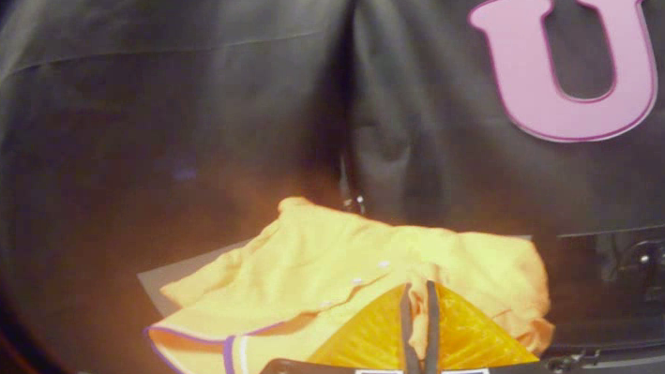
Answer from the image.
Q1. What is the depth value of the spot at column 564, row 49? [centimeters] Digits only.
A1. 30.9

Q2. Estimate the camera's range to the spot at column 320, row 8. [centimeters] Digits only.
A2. 47.9

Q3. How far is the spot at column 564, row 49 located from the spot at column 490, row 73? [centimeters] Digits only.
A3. 13.3

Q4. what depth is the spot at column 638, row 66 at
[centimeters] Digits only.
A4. 22.5

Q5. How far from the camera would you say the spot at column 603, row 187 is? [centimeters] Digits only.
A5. 32.9

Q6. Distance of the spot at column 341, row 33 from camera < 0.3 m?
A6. No.

